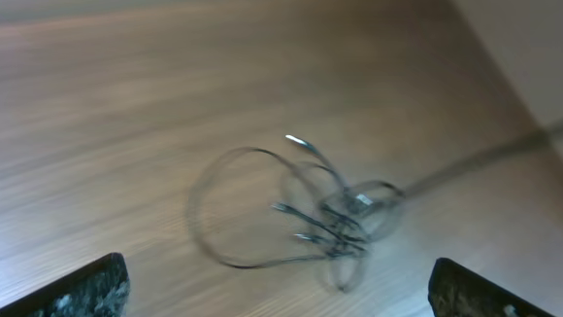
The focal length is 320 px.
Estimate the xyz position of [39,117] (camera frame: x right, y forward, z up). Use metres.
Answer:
(-0.333, 0.428, 0.057)

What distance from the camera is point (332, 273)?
0.461 m

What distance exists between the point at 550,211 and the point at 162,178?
2.429ft

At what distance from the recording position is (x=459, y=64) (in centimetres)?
71.5

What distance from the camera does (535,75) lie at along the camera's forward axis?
69.6 centimetres

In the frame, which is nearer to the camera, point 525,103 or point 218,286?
point 218,286

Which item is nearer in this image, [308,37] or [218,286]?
[218,286]

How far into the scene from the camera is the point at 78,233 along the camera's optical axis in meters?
0.391

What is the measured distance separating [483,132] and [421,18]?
11.88 inches

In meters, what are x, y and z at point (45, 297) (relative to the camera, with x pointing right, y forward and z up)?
(-0.049, 0.065, -0.029)

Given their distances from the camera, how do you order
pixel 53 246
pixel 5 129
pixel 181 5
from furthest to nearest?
pixel 181 5 → pixel 5 129 → pixel 53 246

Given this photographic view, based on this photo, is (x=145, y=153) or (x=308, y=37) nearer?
(x=145, y=153)

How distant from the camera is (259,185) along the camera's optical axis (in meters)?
0.480

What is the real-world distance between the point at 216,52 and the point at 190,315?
409mm

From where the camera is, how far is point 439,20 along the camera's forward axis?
2.472 feet

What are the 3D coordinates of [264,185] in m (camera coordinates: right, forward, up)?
(-0.026, 0.482, -0.041)

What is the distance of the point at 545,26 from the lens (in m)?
0.658

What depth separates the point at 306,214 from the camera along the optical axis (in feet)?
1.584

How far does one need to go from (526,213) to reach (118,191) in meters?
0.727

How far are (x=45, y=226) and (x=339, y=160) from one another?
0.425 metres

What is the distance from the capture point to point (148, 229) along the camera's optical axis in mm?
415

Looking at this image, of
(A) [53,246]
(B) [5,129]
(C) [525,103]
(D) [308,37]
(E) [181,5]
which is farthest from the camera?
(C) [525,103]

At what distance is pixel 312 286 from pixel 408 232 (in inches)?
7.55
